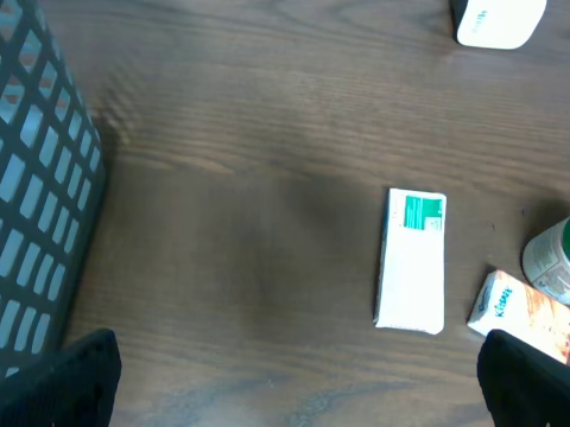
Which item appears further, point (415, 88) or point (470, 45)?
point (470, 45)

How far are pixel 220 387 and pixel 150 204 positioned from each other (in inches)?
6.88

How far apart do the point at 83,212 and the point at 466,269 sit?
13.18 inches

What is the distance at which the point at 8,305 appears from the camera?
0.229m

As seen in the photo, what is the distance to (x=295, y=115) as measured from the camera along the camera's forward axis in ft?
1.349

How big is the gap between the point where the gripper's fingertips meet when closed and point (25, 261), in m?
0.218

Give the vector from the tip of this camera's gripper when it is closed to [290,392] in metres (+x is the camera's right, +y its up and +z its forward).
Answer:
(0.002, -0.106, 0.206)

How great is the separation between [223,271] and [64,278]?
122 millimetres

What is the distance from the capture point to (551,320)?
296 mm

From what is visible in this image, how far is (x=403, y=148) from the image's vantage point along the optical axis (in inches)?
15.58

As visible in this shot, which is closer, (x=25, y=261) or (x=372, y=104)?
(x=25, y=261)

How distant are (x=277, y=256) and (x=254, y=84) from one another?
0.658ft

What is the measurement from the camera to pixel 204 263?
1.124 feet

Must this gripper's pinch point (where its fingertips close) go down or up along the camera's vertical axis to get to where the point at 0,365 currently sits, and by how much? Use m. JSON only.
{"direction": "down", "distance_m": 0.055}

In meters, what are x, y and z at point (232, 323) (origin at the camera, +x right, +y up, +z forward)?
(-0.044, -0.091, 0.322)

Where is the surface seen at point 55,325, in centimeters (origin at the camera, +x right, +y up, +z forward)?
(-17.2, -8.4, 29.2)

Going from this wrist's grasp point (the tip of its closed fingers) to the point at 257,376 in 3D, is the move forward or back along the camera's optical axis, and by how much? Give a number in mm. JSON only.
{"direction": "forward", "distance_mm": 210}

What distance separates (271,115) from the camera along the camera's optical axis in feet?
1.347

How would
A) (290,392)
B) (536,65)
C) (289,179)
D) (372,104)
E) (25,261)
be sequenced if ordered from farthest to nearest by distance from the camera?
(536,65)
(372,104)
(289,179)
(290,392)
(25,261)

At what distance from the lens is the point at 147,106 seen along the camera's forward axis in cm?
41.3

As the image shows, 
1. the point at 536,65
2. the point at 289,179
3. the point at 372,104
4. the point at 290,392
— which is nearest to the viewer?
the point at 290,392

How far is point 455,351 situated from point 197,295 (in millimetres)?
221

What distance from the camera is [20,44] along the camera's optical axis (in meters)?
0.219

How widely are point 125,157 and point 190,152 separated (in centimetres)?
6.4

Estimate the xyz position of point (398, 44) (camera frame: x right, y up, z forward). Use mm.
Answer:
(137, 204, 458)

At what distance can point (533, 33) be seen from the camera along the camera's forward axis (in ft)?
1.538
